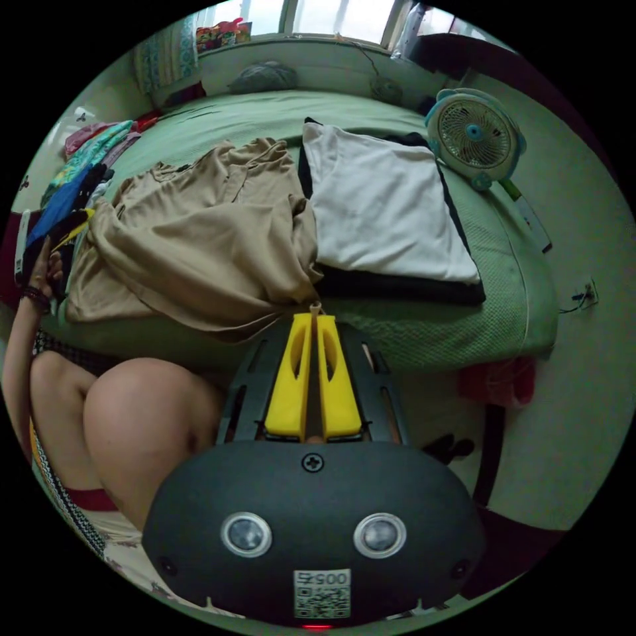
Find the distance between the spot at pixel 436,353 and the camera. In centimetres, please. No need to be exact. about 24 cm
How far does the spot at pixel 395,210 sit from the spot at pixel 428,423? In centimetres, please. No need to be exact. about 86 cm
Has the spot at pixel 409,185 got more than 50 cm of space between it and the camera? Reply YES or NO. NO
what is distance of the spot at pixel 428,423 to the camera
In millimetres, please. about 682 mm
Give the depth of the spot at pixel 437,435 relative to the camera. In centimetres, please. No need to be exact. about 67 cm
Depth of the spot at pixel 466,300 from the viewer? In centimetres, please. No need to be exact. about 23 cm
